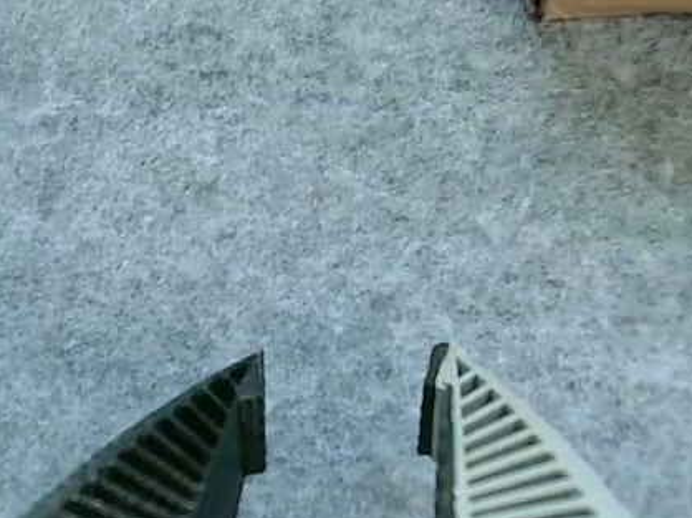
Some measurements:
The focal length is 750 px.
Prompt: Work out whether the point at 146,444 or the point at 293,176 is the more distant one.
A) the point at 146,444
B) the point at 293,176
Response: B

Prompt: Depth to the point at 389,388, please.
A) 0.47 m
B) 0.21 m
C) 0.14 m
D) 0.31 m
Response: C

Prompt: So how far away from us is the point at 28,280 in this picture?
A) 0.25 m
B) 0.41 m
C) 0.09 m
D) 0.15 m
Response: D

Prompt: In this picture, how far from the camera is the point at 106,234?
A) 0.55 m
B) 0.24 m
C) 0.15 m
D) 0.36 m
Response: C

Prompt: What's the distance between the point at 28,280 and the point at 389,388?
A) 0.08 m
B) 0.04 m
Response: A

